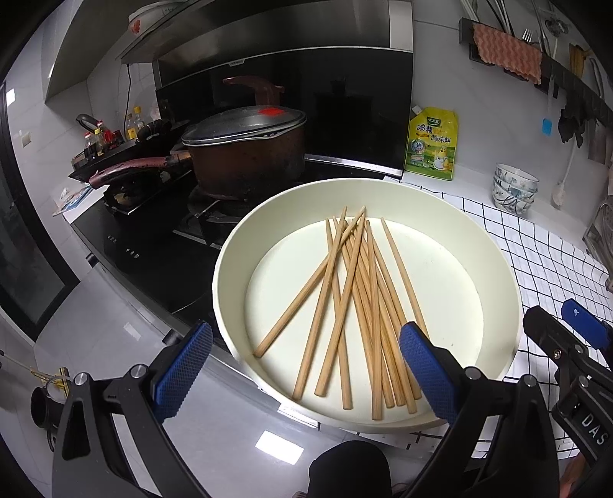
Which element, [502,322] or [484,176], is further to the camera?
[484,176]

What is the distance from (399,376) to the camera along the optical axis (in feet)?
0.535

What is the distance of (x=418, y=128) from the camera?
1.479ft

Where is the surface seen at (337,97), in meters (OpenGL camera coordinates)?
(0.070, 0.359, -0.438)

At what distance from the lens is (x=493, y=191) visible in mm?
386

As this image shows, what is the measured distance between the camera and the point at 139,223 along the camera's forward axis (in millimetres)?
411

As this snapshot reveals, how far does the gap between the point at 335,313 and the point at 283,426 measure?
2.705 ft

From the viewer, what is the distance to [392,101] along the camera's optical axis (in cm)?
39.3

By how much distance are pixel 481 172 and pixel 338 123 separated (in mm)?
380

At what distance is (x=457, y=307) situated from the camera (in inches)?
8.24

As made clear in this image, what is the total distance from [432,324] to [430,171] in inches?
16.93

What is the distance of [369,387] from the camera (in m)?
0.161

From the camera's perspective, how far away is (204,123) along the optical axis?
0.274m

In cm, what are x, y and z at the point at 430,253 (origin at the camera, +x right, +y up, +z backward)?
(15.7, 0.4, -26.8)

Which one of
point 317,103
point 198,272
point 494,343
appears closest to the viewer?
point 494,343

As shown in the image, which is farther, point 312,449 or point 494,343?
point 312,449

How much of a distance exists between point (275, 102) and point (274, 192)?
0.164 m
